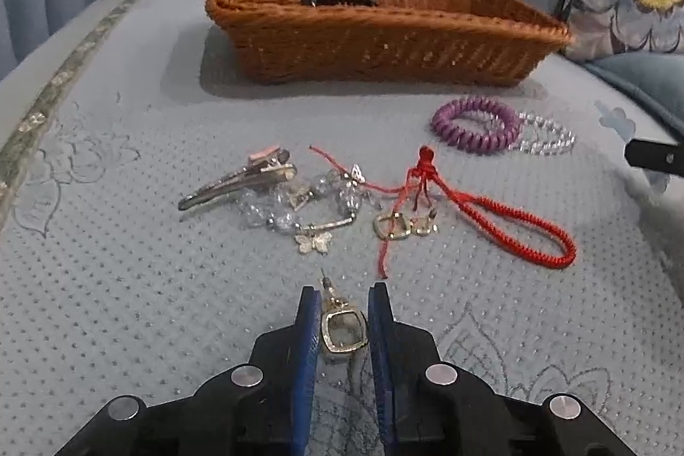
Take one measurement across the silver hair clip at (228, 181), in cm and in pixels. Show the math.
True span: about 4.6 cm
Edges: (193, 193), (288, 161)
Span in the image = sqrt((288 - 193)^2 + (193 - 161)^2) = 100 px
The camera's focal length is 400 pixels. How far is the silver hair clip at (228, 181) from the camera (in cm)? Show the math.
Depth = focal length * true span / span in the image = 400 * 4.6 / 100 = 18.4 cm
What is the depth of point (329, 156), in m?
0.21
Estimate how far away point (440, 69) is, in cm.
29.3
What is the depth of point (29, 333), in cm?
11.4
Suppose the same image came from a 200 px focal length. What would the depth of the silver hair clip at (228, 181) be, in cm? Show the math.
Depth = focal length * true span / span in the image = 200 * 4.6 / 100 = 9.2 cm
